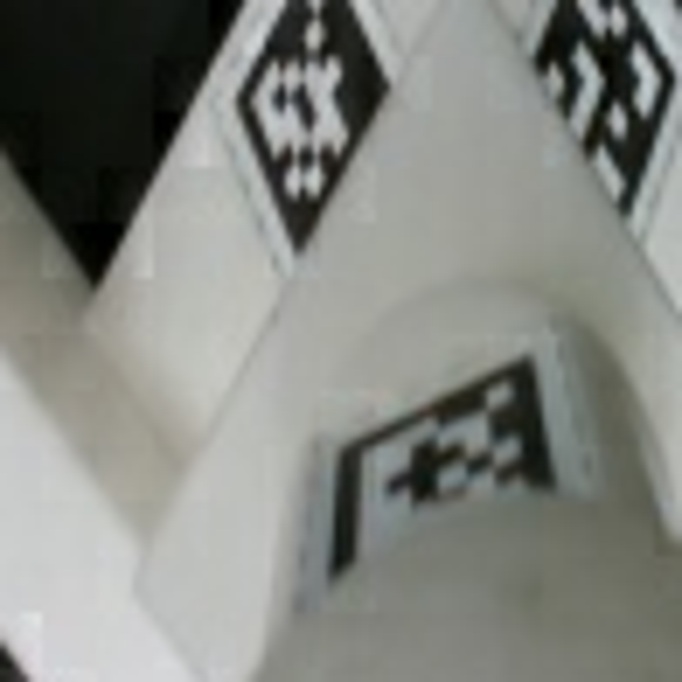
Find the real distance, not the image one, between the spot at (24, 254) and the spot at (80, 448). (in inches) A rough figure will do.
1 inch.
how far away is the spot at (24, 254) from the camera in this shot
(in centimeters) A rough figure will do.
18 centimeters.
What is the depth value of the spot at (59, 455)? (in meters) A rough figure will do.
0.17 meters.
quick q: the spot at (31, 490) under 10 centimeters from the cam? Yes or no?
No.
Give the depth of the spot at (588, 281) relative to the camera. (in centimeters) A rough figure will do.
12 centimeters.
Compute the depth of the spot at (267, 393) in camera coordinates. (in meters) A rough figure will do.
0.12 meters.
